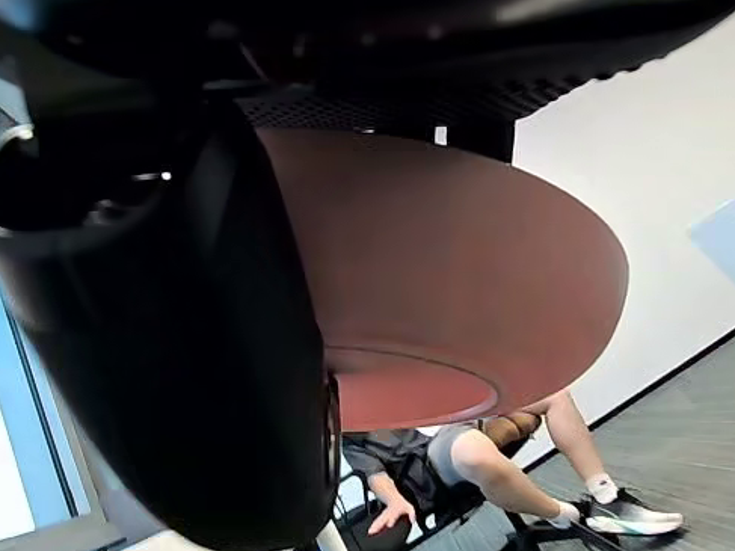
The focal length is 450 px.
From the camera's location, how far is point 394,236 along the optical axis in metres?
0.079

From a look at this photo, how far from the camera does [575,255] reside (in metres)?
0.091

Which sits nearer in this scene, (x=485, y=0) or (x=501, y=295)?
(x=485, y=0)

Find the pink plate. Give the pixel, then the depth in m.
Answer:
(473, 270), 0.083 m

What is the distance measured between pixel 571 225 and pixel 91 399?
0.083 metres

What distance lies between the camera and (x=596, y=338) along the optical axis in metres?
0.110

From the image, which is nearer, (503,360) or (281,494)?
(281,494)

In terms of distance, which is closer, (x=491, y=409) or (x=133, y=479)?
(x=133, y=479)

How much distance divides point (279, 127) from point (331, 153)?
11 mm

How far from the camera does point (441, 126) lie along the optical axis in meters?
0.083

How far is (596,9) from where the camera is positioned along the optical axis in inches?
1.86

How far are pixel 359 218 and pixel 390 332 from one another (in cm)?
2.1

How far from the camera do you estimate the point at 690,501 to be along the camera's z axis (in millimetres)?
1577

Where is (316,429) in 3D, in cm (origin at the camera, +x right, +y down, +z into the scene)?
(-0.8, 2.4, 7.2)

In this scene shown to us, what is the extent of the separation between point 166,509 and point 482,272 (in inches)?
2.42

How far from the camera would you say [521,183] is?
0.083m

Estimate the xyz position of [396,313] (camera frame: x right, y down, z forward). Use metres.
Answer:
(0.005, 0.007, 0.081)

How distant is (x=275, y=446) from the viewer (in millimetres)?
65
